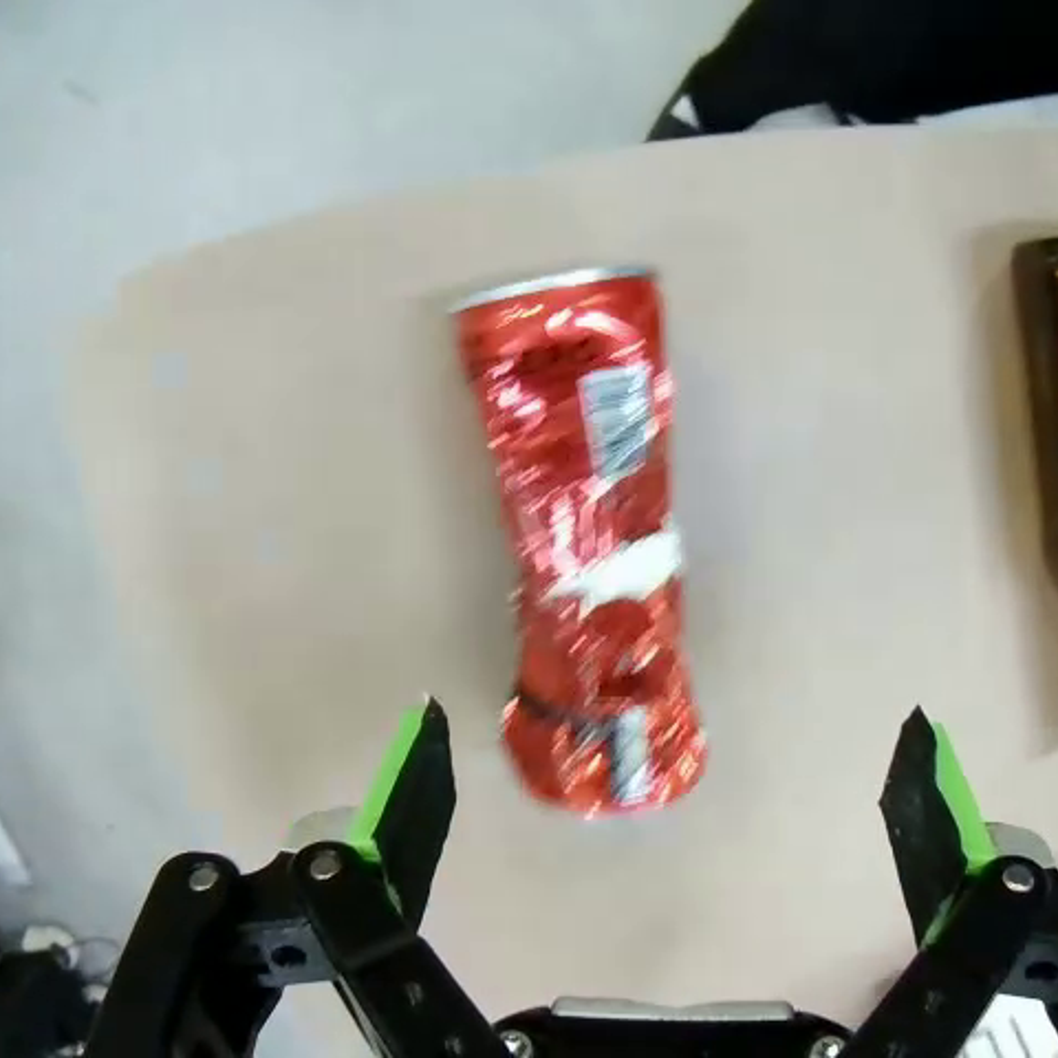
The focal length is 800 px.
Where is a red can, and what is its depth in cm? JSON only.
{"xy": [563, 351], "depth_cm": 17.0}
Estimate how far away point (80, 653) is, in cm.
101.1
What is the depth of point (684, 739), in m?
0.194
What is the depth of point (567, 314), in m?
0.169
